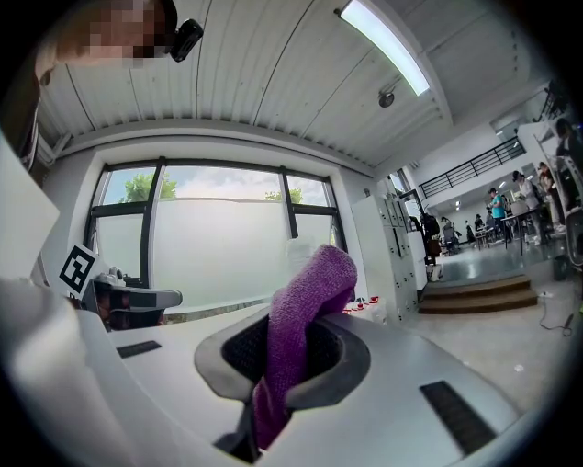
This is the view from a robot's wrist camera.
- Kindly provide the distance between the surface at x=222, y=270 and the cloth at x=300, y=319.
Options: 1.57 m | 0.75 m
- 1.57 m
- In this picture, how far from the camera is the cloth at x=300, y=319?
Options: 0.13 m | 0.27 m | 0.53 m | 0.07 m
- 0.07 m
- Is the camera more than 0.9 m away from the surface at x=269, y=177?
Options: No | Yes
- Yes
